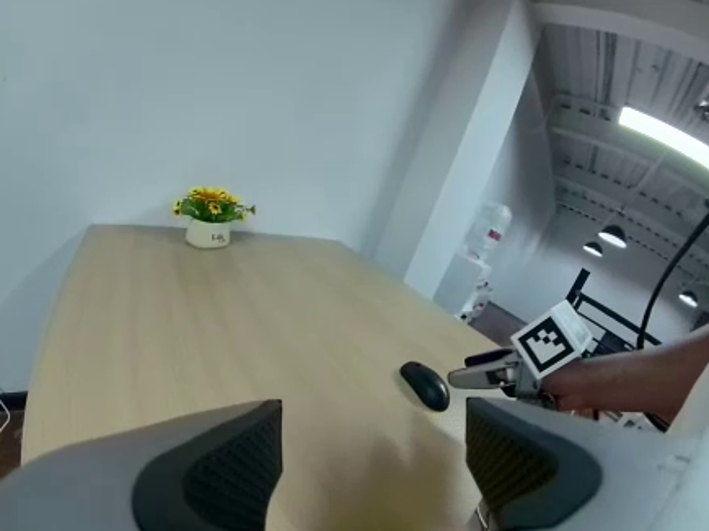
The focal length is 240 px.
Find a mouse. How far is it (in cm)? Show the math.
Pixel: (422, 385)
Edges: (405, 363), (447, 405)
Apparent size = √((447 - 405)² + (405 - 363)²) = 59 px
True size ≈ 10.7 cm
Distance from the camera = focal length · true size / apparent size = 240 · 10.7 / 59 = 43.5 cm
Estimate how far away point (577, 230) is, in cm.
422.8
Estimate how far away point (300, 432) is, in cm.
27.5
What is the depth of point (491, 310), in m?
4.479
